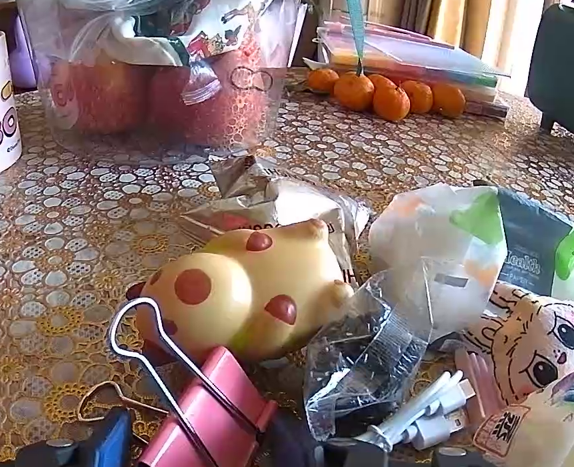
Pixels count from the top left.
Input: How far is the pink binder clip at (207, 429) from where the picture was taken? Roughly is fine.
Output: 13 cm
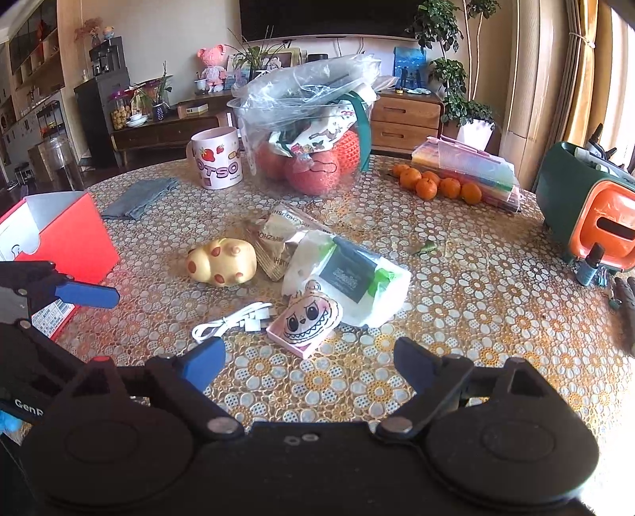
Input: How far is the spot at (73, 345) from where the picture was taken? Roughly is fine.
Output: 24 cm
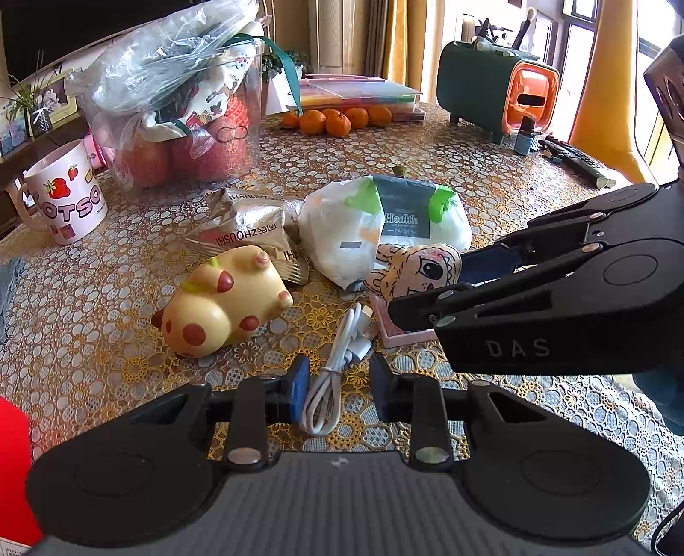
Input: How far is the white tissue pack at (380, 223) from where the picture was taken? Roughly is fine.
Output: 19 cm
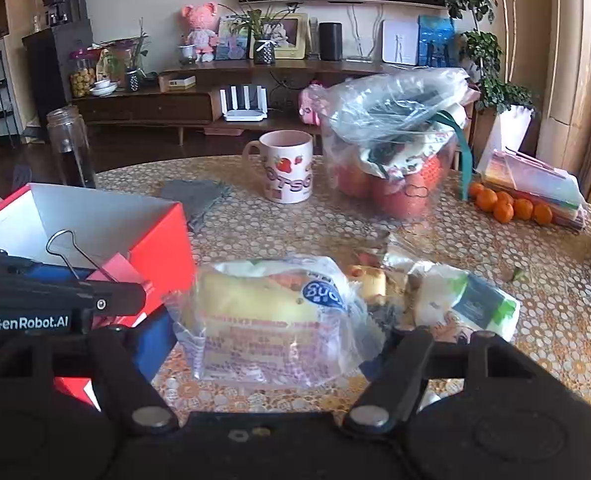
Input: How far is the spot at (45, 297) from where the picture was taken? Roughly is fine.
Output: 11 cm
